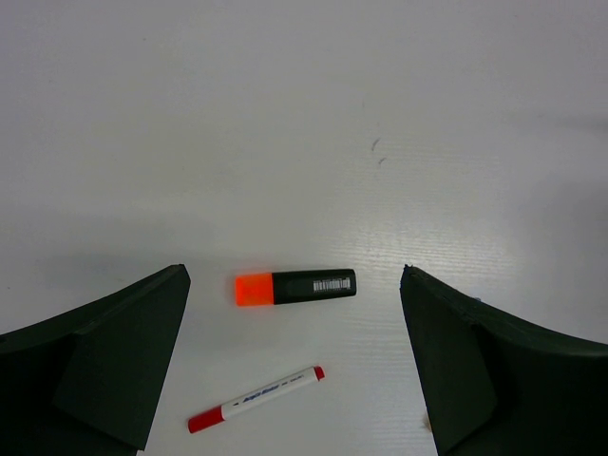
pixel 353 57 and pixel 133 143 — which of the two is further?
pixel 353 57

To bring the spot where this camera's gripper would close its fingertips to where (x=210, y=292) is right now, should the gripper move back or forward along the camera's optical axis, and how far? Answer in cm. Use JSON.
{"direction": "forward", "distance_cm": 17.6}

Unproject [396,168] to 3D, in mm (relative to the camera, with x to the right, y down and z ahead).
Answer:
(83, -56, 347)

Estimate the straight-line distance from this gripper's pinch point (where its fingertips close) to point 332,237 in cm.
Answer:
19.1

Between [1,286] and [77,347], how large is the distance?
1.032ft

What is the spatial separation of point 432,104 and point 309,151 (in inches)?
5.06

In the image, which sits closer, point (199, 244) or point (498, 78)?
point (199, 244)

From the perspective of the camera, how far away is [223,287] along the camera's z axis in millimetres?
327

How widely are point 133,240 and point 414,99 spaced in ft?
0.948

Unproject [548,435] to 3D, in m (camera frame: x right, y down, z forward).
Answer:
(0.041, 0.035, 0.063)

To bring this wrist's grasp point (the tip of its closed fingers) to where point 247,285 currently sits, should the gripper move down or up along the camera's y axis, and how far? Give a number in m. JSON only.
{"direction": "down", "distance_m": 0.030}

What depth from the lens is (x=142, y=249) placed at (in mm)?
324

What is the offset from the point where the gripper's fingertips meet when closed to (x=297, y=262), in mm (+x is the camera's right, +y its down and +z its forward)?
(-2, 12, 184)

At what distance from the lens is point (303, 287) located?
1.046 feet

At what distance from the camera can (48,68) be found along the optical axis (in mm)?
330

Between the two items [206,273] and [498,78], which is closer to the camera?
[206,273]

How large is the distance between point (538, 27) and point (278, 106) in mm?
275

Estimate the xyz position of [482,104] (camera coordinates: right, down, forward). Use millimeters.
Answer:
(169, -121, 359)

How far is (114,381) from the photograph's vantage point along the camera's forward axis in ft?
0.310

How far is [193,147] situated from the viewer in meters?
0.334

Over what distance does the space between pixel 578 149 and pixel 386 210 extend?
0.204 metres

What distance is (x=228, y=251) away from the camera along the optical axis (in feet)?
1.081

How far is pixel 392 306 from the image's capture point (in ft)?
1.105

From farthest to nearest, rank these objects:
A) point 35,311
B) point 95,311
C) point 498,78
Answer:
point 498,78
point 35,311
point 95,311

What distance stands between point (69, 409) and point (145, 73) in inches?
12.98

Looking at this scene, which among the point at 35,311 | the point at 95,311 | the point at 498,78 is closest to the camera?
the point at 95,311

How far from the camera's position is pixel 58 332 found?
8.0 cm
